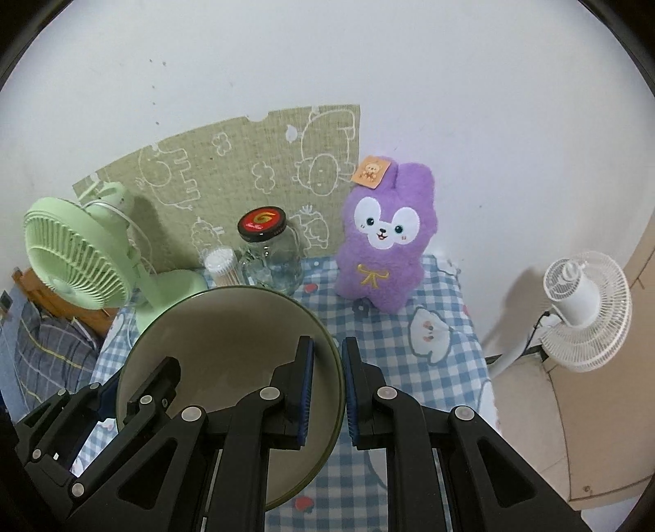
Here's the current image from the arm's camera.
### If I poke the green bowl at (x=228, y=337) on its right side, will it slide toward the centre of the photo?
no

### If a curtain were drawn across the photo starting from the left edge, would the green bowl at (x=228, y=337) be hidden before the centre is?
yes

